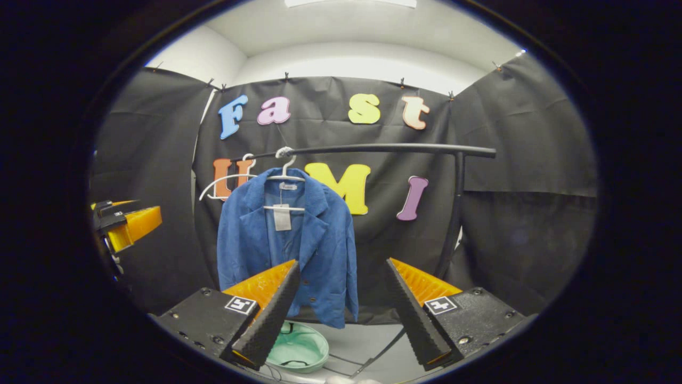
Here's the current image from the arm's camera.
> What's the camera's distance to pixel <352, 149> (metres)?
Around 0.348 m.
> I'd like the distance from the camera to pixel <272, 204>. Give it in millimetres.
Around 489 mm.
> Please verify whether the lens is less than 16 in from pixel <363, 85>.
Nope.
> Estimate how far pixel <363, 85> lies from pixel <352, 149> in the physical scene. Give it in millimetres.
Around 909 mm.
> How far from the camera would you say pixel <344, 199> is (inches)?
Around 36.0 in.
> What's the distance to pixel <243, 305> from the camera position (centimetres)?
Around 6.1 cm.
